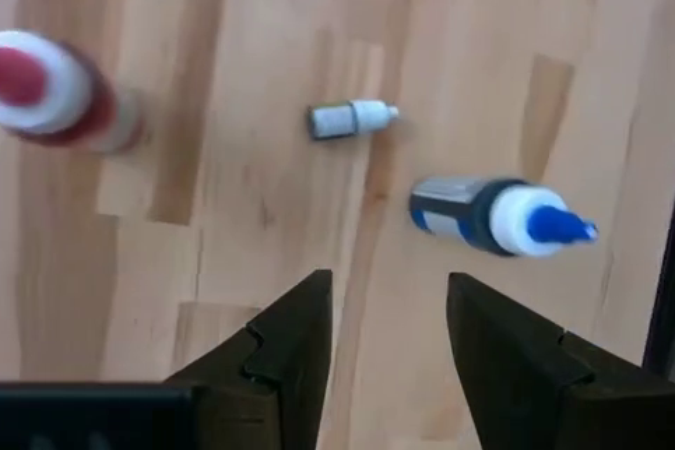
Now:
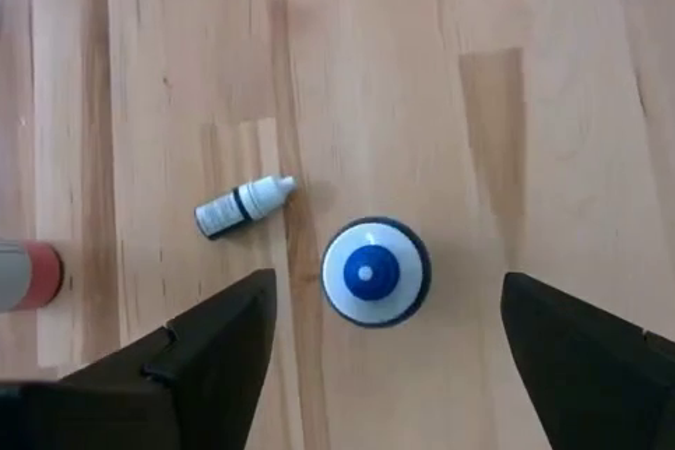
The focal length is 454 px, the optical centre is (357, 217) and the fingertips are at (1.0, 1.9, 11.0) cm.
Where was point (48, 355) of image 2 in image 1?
[110, 205]
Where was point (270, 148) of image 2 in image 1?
[374, 73]
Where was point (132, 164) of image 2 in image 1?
[240, 38]
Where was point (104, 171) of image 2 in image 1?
[206, 35]
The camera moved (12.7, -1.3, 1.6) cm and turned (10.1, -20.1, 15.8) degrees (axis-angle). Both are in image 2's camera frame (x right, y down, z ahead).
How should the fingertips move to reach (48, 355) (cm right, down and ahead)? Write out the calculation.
Match in image 1: (110, 205)
Lens distortion: small
Corrected for the turn = (110, 205) rotated by (-10.1, 20.1, -15.8) degrees = (301, 323)
Parallax in x = 301 − 48 = 253 px
Pixels from centre = 301 − 357 = -56 px
Depth = (focal length × move right − pixels from centre × move ahead) / parallax = (454 × 12.7 − (-56) × 1.6) / 253 = (5765.8 − (-89.6)) / 253 = 5855.4 / 253 = 23.1 cm
Right of the camera ≈ -15.9 cm
Down from the camera ≈ 7.2 cm
Offset = (right, down, depth) − fingertips = (-15.9, 7.2, 23.1) − (1.0, 1.9, 11.0) = (-16.9, 5.3, 12.1) cm
Is that point where the fingertips would close? no
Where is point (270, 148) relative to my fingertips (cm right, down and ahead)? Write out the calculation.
Match in image 1: (374, 73)
Lens distortion: small
Corrected for the turn = (374, 73) rotated by (-10.1, 20.1, -15.8) degrees = (505, 129)
Parallax in x = 505 − 270 = 235 px
Pixels from centre = 505 − 357 = 148 px
Depth = (focal length × move right − pixels from centre × move ahead) / parallax = (454 × 12.7 − 148 × 1.6) / 235 = (5765.8 − 236.8) / 235 = 5529 / 235 = 23.5 cm
Right of the camera = (x − centre x) × depth / focal length = (270 − 357) × 23.5 / 454 = -4.5 cm
Down from the camera = (y − centre y) × depth / focal length = (148 − 217) × 23.5 / 454 = -3.6 cm
Offset = (right, down, depth) − fingertips = (-4.5, -3.6, 23.5) − (1.0, 1.9, 11.0) = (-5.5, -5.5, 12.5) cm
Is that point where the fingertips would close? no
